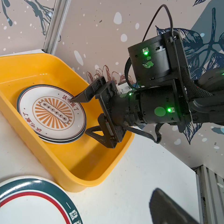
| the green-rimmed plate @ (35, 211) camera depth | 0.239 meters |
| the spot at (60, 79) range from camera | 0.489 meters |
| the spot at (212, 128) depth | 0.586 meters |
